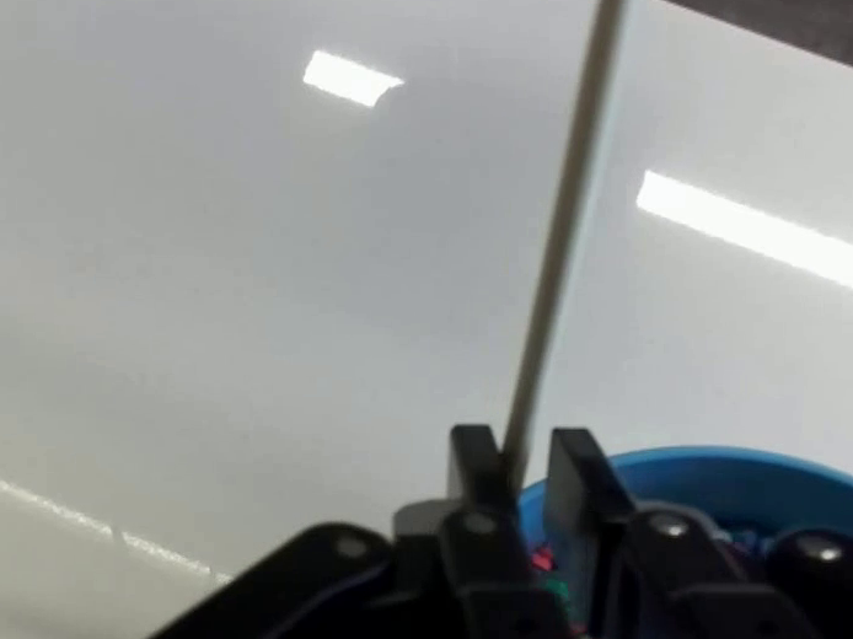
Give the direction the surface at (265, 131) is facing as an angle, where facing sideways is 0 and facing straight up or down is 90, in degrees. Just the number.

90

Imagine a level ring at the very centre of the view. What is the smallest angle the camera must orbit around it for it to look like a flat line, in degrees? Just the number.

71

